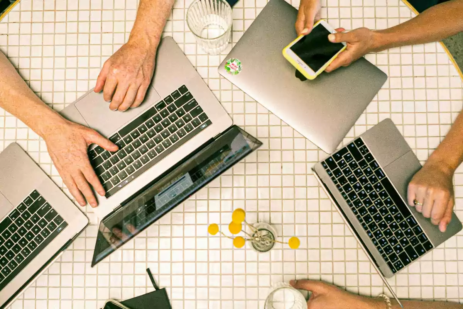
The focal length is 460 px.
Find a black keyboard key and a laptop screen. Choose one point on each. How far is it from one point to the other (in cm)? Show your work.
Black keyboard key: pixel (137, 122), depth ≈ 92.1 cm
Laptop screen: pixel (172, 189), depth ≈ 84.0 cm
Gap across the image ≈ 15.0 cm
Depth gap = 92.1 − 84.0 = 8.1 cm
Distance = √(gap across the image² + depth gap²) = √(15.0² + 8.1²) = 17.0 cm
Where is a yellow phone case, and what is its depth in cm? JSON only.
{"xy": [300, 67], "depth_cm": 89.0}
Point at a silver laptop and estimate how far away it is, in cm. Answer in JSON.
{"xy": [157, 148], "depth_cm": 91.2}
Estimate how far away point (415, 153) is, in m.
0.940
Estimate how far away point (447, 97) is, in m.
0.950
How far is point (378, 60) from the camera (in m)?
0.951
